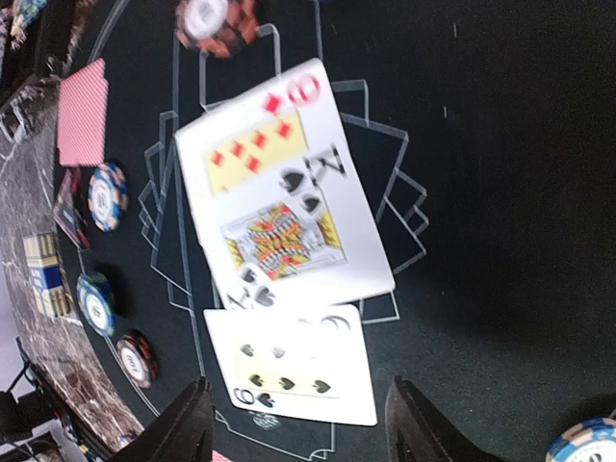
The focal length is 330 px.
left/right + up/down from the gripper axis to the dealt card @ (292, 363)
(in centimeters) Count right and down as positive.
(-0.4, 3.5)
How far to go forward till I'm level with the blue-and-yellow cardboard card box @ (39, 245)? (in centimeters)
17.0
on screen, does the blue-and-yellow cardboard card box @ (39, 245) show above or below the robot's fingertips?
Above.
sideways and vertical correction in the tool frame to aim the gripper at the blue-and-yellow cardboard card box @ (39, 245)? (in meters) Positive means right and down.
(-0.267, 0.040)
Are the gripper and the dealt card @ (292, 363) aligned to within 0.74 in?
No.
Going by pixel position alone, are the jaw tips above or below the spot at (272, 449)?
Above.
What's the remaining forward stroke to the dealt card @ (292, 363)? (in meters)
0.046
